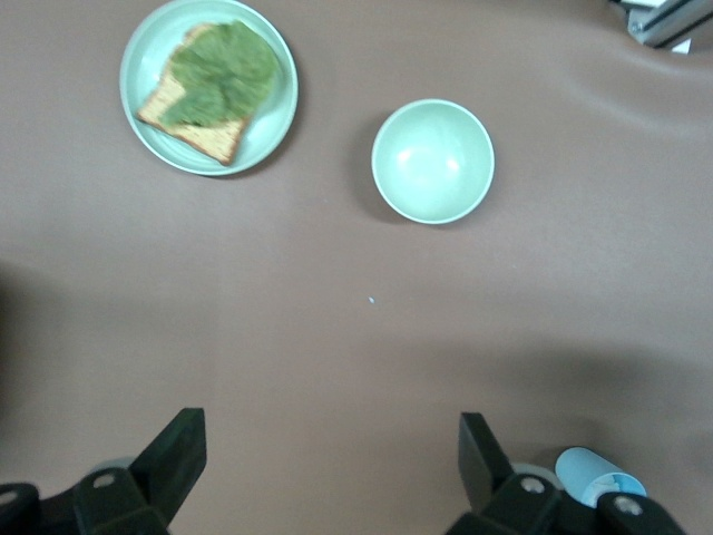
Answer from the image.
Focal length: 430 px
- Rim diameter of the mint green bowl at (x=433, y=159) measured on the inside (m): 0.13
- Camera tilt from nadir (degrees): 5
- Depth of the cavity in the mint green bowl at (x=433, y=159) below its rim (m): 0.04
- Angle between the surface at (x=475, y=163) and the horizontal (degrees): 57
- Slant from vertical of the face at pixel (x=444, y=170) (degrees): 81
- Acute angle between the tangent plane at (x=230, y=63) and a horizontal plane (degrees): 5
